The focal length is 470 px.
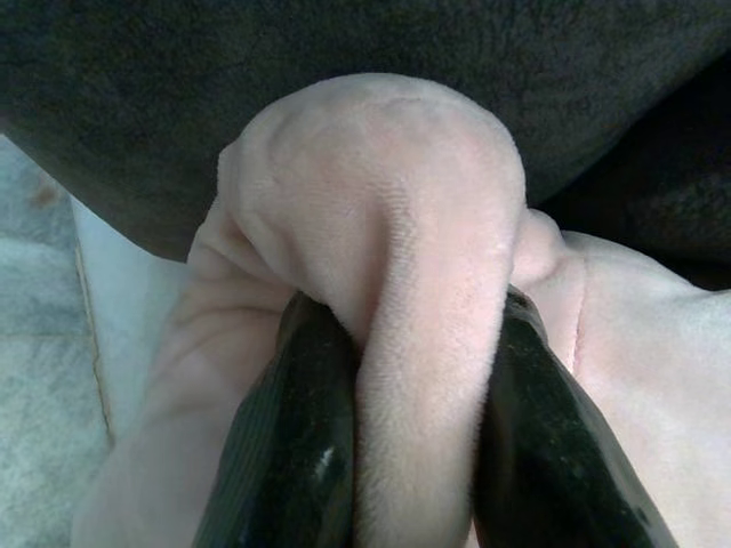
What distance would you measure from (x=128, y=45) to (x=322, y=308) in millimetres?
88

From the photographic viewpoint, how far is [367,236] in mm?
62

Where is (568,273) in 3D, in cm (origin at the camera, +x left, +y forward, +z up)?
(-5.0, 11.3, -0.1)

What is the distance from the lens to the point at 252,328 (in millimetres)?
110

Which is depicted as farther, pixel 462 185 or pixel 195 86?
pixel 195 86

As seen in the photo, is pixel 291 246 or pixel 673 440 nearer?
pixel 291 246

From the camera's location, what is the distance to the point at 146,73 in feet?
0.384

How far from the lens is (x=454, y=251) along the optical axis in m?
0.060

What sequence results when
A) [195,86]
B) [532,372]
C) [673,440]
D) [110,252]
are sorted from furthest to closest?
[110,252]
[195,86]
[673,440]
[532,372]

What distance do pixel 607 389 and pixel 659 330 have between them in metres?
0.022

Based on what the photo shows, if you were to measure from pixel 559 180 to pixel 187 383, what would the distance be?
128 mm

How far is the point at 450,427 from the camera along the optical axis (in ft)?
0.190

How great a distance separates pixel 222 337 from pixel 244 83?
0.207ft

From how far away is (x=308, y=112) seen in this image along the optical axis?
71mm

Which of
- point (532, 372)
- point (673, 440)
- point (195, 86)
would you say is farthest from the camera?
point (195, 86)

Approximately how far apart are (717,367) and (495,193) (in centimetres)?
7.7

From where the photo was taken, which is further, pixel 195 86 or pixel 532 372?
pixel 195 86

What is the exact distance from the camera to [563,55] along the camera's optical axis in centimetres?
10.5

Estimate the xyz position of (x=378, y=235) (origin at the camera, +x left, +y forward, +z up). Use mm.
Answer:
(-1, 61, 4)

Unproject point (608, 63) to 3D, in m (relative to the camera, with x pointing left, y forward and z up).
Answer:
(-0.057, 0.108, 0.048)

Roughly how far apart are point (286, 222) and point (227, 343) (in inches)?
2.11

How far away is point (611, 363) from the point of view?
0.102 metres

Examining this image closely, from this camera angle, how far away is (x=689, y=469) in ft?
0.306
